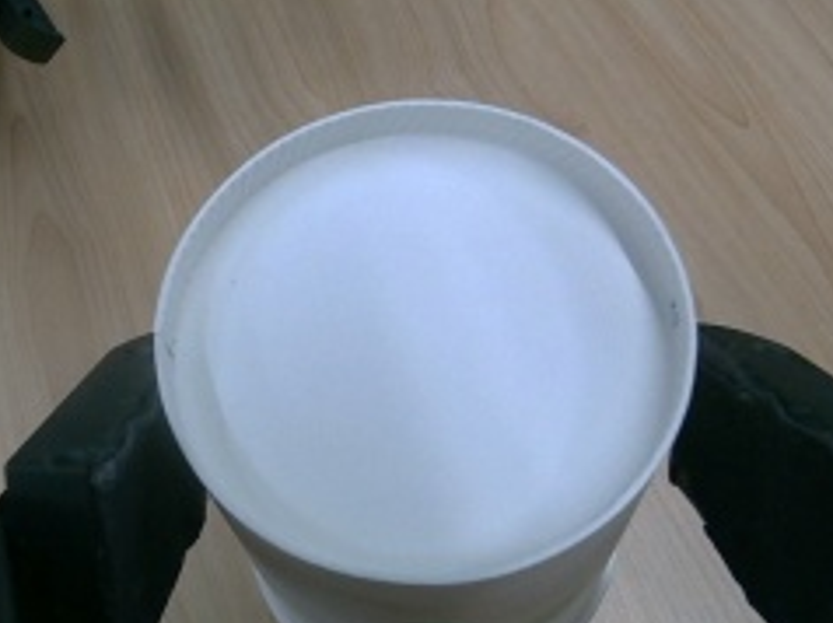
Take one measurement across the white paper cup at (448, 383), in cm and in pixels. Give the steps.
Actual span ≈ 5.6 cm
Edge pixels: (221, 510), (676, 257)
Span in the image = √((676 - 221)² + (510 - 257)²) = 521 px
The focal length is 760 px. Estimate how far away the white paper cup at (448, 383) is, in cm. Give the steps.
Depth = focal length · actual span / span in the image = 760 · 5.6 / 521 = 8.2 cm
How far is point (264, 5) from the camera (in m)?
0.365
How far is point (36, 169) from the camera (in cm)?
33.4
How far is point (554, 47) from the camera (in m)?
0.337
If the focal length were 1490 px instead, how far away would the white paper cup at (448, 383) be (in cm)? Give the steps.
Depth = focal length · actual span / span in the image = 1490 · 5.6 / 521 = 16.0 cm
